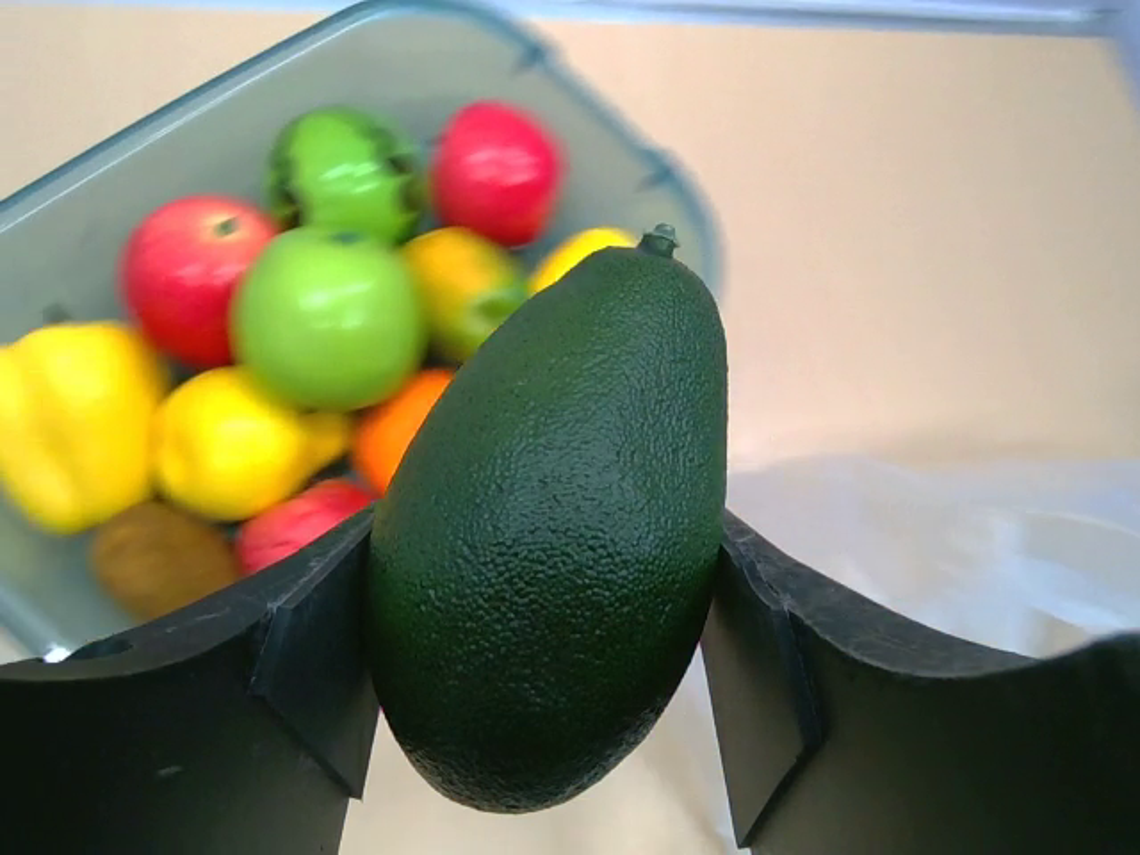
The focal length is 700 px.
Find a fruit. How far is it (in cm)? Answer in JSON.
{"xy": [547, 526], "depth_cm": 9.8}
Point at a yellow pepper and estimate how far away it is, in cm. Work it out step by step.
Pixel: (84, 387)
Opposite edges: (84, 323), (84, 528)
Apparent size = 528 − 323 = 205 px
True size ≈ 8.8 cm
Distance from the camera = focal length × true size / apparent size = 700 × 8.8 / 205 = 30.0 cm
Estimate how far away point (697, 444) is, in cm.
11.1
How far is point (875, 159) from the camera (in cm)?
53.5
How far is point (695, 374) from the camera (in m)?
0.11
